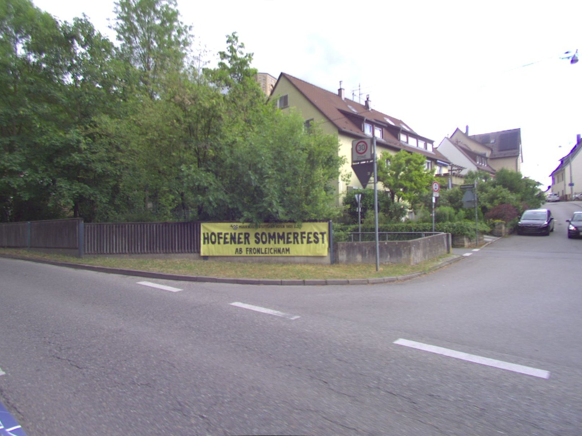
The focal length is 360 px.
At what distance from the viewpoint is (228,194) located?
11.6 meters

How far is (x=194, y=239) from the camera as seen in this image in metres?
11.3

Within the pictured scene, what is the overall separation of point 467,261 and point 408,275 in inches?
246

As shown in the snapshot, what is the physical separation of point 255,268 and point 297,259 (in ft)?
6.36

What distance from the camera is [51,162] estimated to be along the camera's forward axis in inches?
585

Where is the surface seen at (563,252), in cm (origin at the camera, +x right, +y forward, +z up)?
(1245, 1733, -153)

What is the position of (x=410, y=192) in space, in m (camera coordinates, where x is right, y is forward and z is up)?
(8.10, 25.28, 1.69)

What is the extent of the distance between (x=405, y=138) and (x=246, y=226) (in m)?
29.4

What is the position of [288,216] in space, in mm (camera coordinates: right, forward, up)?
(-87, 11425, 49)

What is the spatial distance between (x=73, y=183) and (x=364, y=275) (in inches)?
544

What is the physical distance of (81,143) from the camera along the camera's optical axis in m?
14.4

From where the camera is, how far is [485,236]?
73.4 ft

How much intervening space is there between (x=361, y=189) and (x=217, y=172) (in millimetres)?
19210

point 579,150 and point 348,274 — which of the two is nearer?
point 348,274

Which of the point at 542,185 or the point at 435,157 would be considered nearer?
the point at 542,185

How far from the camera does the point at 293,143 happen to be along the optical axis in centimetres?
1148

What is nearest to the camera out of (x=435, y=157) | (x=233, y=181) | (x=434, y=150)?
(x=233, y=181)

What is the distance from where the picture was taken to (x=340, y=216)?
11.7 m

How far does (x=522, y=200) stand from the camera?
3283 centimetres

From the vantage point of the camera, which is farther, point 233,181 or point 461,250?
point 461,250

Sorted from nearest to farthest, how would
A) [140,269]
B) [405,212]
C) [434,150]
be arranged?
[140,269]
[405,212]
[434,150]

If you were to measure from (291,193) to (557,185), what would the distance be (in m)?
75.4

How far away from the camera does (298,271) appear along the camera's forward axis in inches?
360
